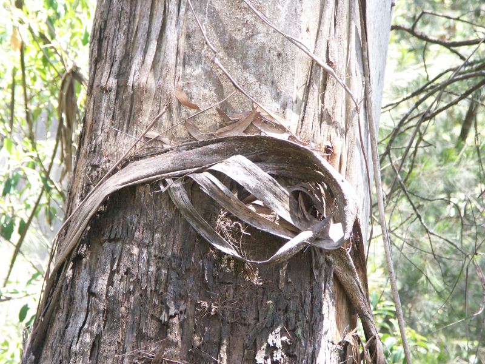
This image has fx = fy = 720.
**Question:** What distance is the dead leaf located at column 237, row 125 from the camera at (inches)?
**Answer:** 66.3 inches

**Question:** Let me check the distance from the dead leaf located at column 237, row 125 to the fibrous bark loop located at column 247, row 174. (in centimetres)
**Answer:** 14.0 centimetres

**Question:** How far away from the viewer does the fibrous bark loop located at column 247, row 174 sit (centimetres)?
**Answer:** 160.6 centimetres

